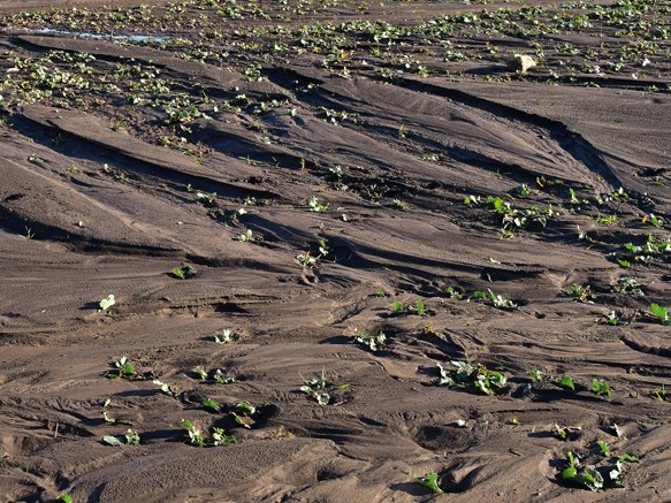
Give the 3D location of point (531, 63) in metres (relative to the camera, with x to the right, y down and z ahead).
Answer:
(3.05, -2.93, 14.99)

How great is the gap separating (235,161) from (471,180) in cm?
273

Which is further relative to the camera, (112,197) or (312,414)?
(112,197)

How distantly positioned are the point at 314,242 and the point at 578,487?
438cm

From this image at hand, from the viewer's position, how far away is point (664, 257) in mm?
8949

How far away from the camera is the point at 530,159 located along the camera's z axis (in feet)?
37.2

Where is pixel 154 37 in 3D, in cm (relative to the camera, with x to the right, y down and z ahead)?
(-321, -381, 1755)

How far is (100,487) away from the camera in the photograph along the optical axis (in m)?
5.44

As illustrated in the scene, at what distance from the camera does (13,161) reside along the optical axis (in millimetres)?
11032

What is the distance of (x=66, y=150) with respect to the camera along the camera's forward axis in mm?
11647

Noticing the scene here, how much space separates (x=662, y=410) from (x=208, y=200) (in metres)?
5.54

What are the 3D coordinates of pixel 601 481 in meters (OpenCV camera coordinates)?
(1.51, 1.31, 5.45)

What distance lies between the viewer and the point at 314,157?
37.6 feet

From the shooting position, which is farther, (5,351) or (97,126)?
(97,126)

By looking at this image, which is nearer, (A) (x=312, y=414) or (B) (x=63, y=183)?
(A) (x=312, y=414)

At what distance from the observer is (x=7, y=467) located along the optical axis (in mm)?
5654

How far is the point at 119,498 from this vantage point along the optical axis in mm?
5358

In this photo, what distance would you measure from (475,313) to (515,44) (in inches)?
403

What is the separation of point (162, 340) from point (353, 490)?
7.91ft

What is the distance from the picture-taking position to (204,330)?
7.49m

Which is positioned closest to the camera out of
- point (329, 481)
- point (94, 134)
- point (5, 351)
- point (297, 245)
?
point (329, 481)

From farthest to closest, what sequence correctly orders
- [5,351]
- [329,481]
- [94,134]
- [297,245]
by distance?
[94,134] > [297,245] > [5,351] > [329,481]

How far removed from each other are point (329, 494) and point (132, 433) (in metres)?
1.33
